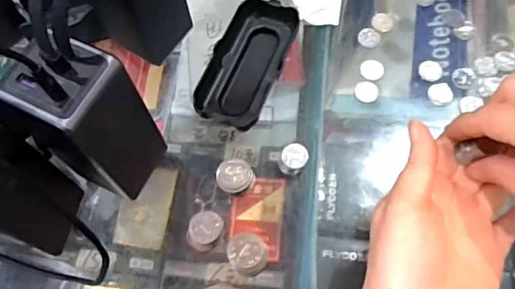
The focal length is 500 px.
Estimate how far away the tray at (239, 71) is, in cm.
39.5
